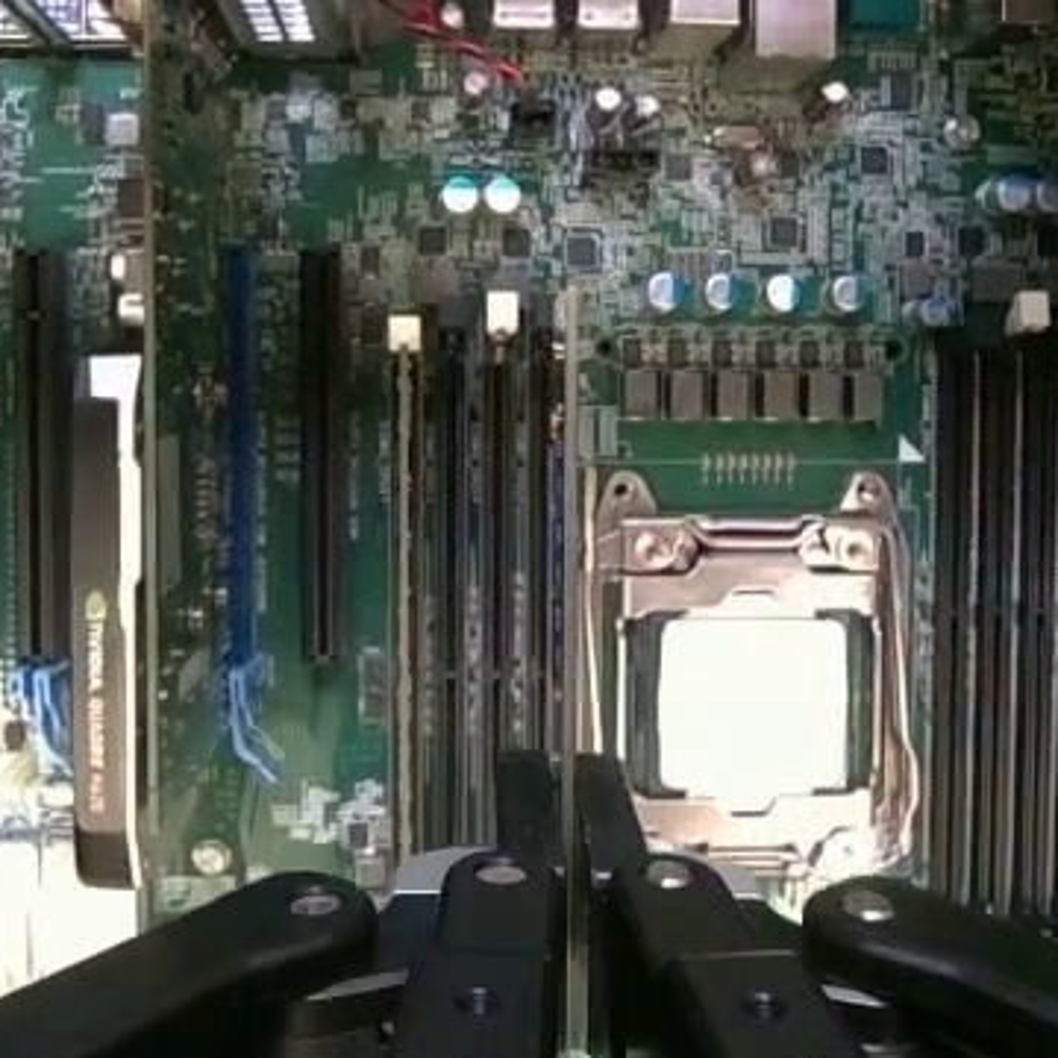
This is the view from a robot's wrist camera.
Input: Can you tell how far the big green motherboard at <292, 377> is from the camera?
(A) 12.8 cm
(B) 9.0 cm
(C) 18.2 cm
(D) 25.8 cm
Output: D
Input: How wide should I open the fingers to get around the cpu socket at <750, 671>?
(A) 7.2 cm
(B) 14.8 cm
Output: A
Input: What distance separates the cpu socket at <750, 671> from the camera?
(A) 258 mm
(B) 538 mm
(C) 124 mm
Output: A
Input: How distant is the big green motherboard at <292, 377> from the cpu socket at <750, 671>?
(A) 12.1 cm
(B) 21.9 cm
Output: A
